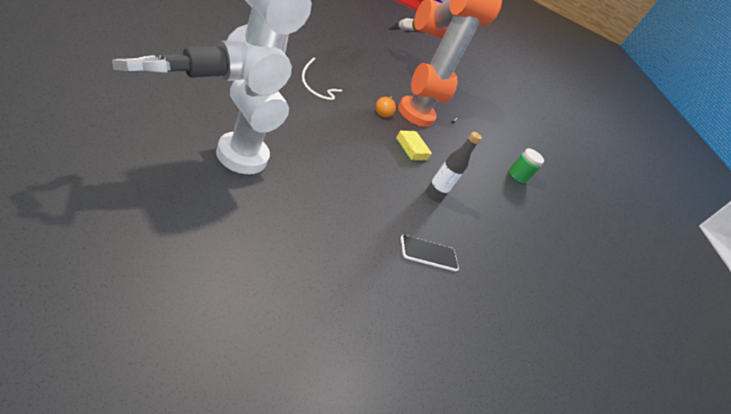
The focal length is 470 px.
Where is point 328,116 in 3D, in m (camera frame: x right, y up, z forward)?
(-0.117, 0.280, 1.458)

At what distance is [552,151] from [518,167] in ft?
1.48

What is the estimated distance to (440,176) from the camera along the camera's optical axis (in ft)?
4.38

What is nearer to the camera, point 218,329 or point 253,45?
point 218,329

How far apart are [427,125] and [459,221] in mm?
458

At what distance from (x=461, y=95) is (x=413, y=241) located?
40.90 inches

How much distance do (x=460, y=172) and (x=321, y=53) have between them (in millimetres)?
771

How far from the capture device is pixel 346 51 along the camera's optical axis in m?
1.84

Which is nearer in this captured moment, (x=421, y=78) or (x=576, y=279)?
(x=576, y=279)

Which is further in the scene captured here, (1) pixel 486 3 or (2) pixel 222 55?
(1) pixel 486 3

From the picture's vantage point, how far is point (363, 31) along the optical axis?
2059 millimetres

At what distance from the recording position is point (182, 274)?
2.864 feet

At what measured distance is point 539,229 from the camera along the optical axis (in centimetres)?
150.9

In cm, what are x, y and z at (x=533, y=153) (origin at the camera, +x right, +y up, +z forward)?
(58.7, 18.6, 164.1)

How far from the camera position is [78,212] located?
2.868ft

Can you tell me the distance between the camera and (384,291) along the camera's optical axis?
105.2 cm

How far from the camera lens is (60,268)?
78.8 cm
